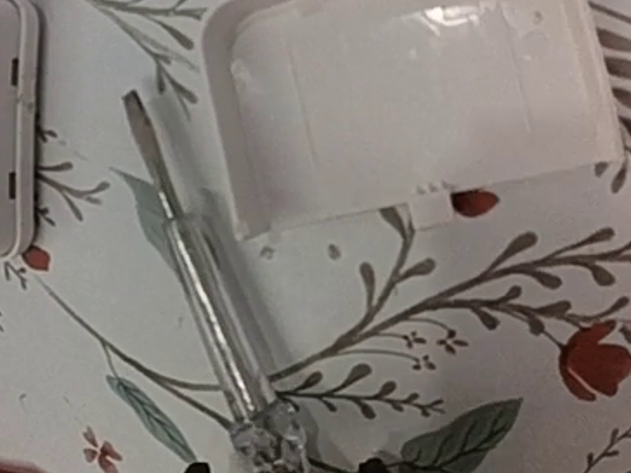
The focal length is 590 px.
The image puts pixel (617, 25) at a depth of 7.4cm.
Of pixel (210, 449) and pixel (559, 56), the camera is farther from pixel (210, 449).
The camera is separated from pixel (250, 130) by 9.4cm.
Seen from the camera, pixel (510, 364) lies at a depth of 8.8cm.
